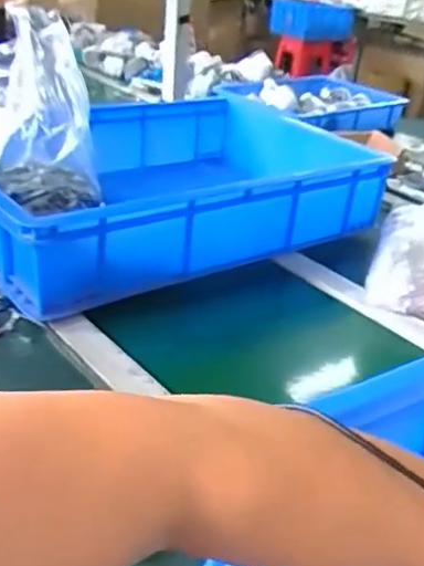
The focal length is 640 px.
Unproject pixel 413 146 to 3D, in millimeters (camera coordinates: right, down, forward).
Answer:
(461, -311, 1459)

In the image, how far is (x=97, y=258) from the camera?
2.323ft

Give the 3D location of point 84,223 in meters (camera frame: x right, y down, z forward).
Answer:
(-0.132, -0.061, 0.681)

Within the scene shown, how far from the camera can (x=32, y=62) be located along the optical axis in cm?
93.0

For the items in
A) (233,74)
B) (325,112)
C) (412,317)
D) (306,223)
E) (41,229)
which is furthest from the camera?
(233,74)

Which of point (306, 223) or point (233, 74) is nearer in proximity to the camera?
point (306, 223)

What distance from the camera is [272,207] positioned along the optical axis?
0.85 metres

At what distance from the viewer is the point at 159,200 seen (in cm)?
74.0

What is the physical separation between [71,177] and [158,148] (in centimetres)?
32.9

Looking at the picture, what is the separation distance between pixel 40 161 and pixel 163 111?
33.5cm

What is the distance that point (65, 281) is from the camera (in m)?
0.70

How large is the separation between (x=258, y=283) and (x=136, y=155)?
1.366ft

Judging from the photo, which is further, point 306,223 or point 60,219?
point 306,223

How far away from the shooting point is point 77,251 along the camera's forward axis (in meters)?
0.69

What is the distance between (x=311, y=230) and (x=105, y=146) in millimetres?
427

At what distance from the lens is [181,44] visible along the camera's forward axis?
65.96 inches

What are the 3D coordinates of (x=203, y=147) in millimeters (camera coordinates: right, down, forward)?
(-14, -261, 1258)

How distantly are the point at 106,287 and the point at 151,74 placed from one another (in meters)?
1.39

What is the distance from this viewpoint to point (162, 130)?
1.20 meters

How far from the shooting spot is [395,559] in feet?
0.92

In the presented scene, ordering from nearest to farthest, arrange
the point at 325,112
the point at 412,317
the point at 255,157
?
the point at 412,317 → the point at 255,157 → the point at 325,112

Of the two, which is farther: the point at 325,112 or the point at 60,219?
the point at 325,112

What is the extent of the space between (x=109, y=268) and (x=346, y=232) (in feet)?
1.36
